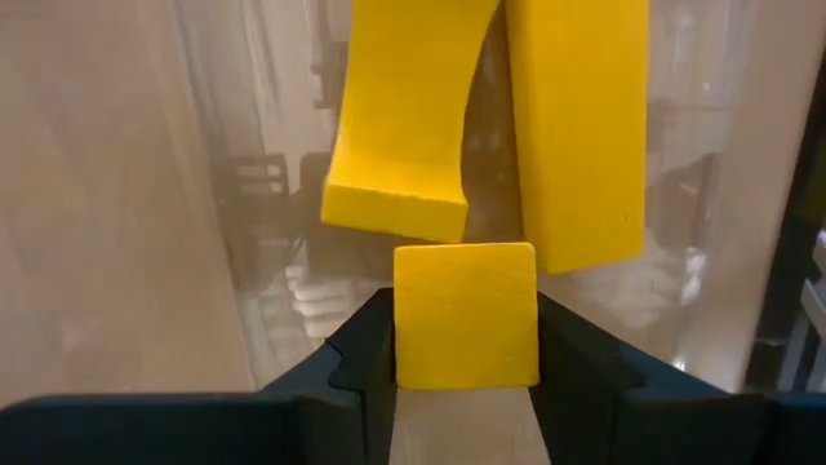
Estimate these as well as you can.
The camera is separated from the yellow block @ (463, 349) by 87 mm.
Width-wise, the yellow block @ (463, 349) comes in at 30 mm.
